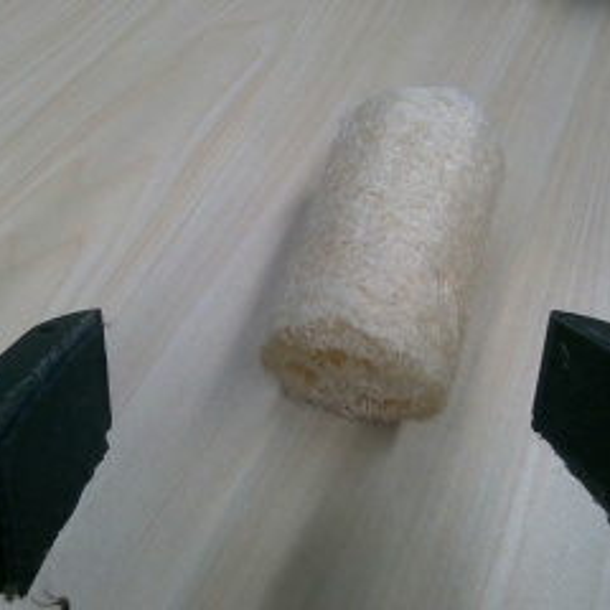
Question: will need to grip the tan loofah roll located at <390, 255>, how wide is it
Tell me briefly.
Answer: 4.2 centimetres

Question: So how long's the tan loofah roll located at <390, 255>? Tell me briefly.
Answer: About 9.0 centimetres, I think.

Question: How far is the pale wooden table located at <118, 163> from where the picture was taken? Tell me briefly.
Answer: Approximately 20.3 centimetres.

Question: For this image, determine the depth of the tan loofah roll located at <390, 255>. Tell me briefly.
Answer: It's 12.3 centimetres away.

